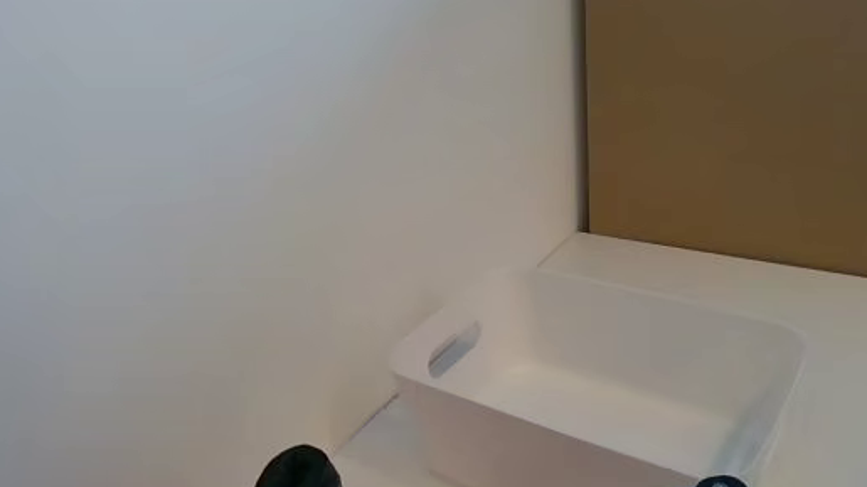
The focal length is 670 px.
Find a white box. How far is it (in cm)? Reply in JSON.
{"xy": [553, 385], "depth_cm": 67.3}
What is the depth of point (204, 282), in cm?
46.8
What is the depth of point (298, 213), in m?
0.531
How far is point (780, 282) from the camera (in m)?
0.826
